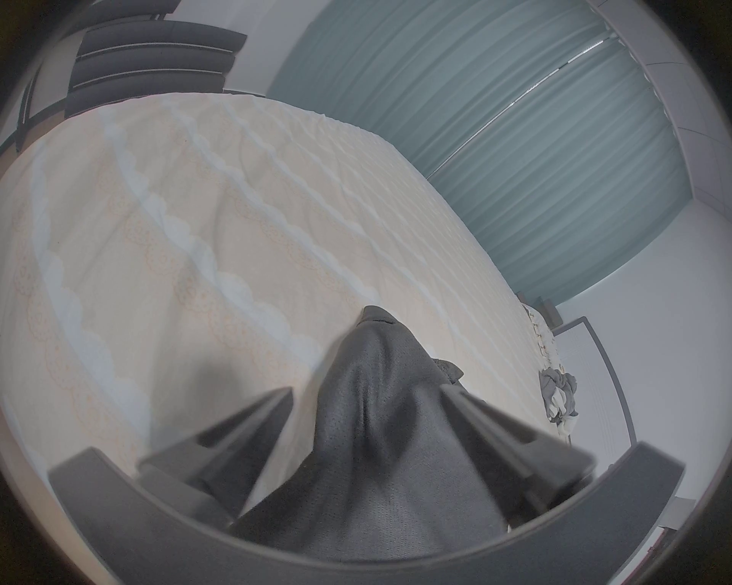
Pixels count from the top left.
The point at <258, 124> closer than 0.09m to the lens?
No
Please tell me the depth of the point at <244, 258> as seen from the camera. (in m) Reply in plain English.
Maybe 0.110m.
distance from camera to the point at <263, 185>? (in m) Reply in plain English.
Close to 0.150m.
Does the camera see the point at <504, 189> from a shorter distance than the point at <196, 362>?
No
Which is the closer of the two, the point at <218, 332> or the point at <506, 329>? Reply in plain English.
The point at <218, 332> is the nearer one.
